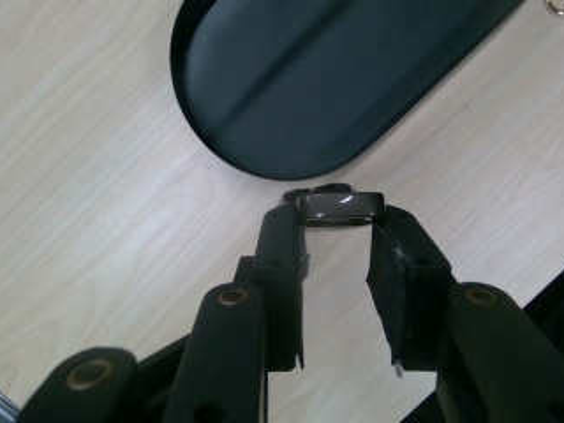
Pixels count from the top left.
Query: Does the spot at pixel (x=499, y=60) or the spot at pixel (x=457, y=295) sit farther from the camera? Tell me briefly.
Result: The spot at pixel (x=499, y=60), by depth.
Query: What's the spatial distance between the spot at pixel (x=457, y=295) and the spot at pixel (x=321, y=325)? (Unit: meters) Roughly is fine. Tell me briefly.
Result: My estimate is 0.24 metres.
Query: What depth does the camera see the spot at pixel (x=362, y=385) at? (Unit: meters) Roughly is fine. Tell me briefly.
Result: 0.30 metres, roughly.
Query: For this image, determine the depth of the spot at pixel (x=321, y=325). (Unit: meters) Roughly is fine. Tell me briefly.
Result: Estimated at 0.30 metres.
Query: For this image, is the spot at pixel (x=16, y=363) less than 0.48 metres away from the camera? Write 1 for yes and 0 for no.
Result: 1
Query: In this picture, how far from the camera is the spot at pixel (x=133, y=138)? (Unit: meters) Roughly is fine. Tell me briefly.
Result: About 0.28 metres from the camera.
